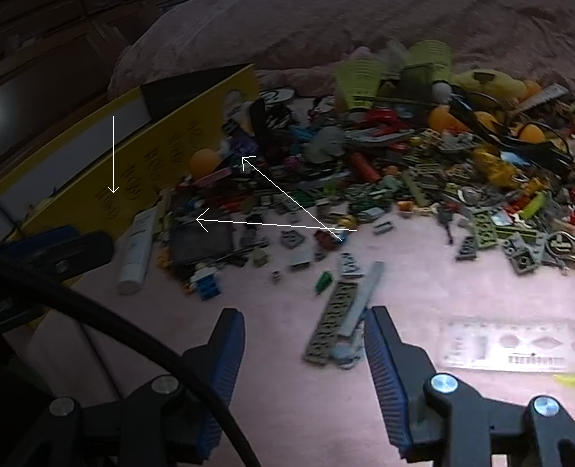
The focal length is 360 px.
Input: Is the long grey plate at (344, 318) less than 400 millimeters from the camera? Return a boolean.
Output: true
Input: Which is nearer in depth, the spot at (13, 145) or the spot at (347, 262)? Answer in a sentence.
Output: The spot at (347, 262) sits closer.
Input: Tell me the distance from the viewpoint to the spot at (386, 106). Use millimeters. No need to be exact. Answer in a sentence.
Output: I'd estimate 385 millimeters.
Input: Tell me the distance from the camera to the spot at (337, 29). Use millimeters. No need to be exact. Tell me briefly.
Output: About 577 millimeters.
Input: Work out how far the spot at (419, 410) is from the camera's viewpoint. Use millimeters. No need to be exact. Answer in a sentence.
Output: The spot at (419, 410) sits about 70 millimeters away.
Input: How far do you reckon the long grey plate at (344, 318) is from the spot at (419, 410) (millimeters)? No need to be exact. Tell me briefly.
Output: Around 149 millimeters, point to point.
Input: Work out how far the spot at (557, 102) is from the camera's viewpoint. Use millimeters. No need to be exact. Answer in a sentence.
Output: The camera is 329 millimeters from the spot at (557, 102).
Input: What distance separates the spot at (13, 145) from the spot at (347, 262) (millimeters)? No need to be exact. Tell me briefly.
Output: Best guess: 981 millimeters.
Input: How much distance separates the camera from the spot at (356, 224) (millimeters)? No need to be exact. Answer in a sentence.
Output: I'd say 288 millimeters.
